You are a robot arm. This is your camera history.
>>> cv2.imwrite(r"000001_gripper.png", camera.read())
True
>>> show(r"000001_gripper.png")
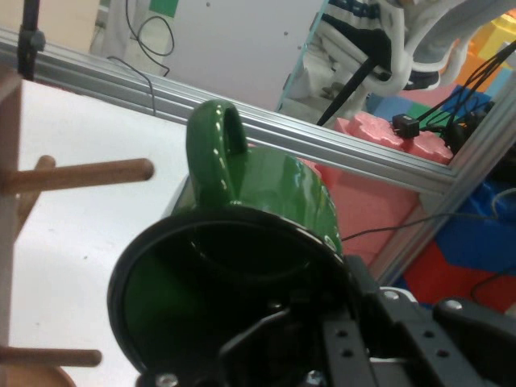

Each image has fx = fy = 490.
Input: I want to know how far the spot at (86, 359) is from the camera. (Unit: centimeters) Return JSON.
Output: {"answer_cm": 26}
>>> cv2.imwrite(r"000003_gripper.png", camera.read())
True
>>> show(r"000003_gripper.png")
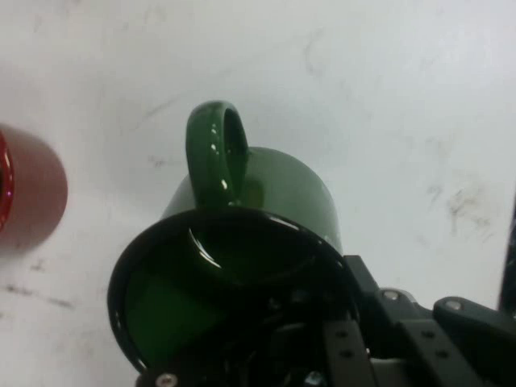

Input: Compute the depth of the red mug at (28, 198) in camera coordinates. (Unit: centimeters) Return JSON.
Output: {"answer_cm": 29}
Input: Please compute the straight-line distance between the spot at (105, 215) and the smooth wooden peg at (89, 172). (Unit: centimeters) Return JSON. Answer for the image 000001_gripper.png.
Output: {"answer_cm": 42}
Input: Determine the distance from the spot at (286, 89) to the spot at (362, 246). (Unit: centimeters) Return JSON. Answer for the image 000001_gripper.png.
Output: {"answer_cm": 53}
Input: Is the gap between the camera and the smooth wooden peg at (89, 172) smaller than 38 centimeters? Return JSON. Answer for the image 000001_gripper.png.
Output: {"answer": true}
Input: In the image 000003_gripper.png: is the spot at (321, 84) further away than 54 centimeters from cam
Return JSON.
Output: {"answer": false}
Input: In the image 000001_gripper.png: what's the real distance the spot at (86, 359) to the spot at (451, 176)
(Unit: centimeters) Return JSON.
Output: {"answer_cm": 118}
